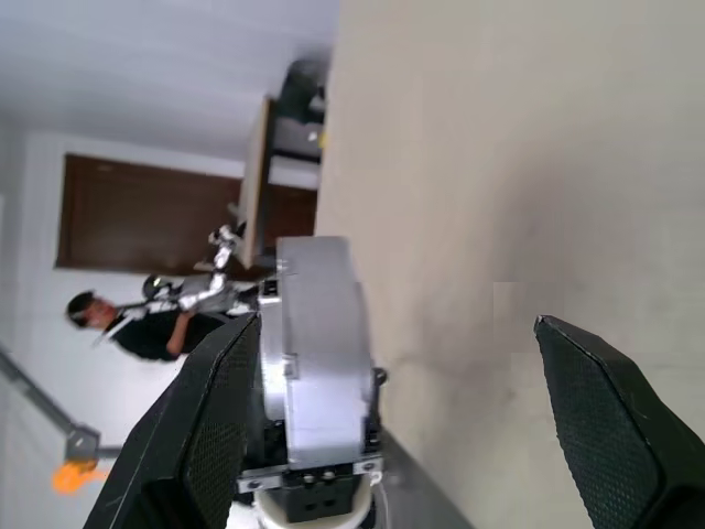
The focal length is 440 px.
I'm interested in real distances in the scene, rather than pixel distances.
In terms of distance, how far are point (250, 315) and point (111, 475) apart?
44 millimetres

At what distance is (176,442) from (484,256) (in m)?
0.210

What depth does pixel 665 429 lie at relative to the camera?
6.6 centimetres

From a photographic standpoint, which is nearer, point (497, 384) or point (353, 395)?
point (353, 395)

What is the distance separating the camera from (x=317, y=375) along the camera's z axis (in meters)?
0.158

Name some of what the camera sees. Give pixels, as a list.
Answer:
- person [122, 324]

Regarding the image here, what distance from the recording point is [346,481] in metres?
0.198

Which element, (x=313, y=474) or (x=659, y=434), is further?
(x=313, y=474)

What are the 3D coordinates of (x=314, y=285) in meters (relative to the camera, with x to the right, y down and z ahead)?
(-0.013, 0.009, 0.168)

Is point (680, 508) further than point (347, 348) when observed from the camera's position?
No

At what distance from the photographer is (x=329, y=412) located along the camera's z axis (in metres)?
0.172

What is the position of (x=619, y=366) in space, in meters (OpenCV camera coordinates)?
(0.049, 0.019, 0.077)

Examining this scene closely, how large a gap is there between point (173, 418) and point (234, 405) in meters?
0.015

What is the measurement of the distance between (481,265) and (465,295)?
24 mm

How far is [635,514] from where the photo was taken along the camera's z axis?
0.065 meters

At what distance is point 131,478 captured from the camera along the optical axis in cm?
5.9

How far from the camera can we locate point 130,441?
0.065m

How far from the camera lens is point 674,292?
14.0 centimetres
